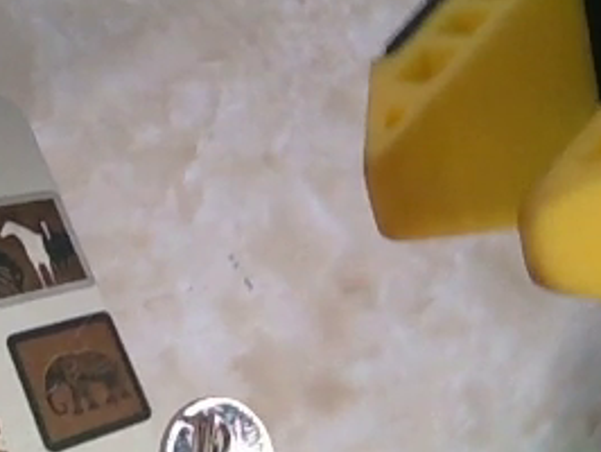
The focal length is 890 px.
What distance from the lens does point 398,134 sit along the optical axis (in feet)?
0.496

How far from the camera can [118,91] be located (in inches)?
18.19

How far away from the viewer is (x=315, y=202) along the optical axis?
50.1cm

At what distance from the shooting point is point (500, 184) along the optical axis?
0.543ft

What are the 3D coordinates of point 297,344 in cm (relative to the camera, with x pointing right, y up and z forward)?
(-0.3, -5.8, 44.3)

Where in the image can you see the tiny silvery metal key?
(222, 448)

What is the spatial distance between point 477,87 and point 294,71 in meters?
0.399

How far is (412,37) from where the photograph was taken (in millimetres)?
173

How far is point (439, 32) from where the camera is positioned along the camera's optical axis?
0.559 ft

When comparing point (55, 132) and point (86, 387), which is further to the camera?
point (55, 132)

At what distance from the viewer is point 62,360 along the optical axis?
276 mm

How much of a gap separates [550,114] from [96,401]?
0.171 metres

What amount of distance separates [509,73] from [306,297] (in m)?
0.308

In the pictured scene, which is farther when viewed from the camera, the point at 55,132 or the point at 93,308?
the point at 55,132

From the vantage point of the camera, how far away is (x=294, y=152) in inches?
20.20

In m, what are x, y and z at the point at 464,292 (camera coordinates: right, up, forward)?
(0.093, -0.038, 0.530)

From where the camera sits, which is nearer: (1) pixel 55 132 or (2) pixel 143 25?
(1) pixel 55 132

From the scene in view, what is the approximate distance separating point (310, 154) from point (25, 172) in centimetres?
23.9
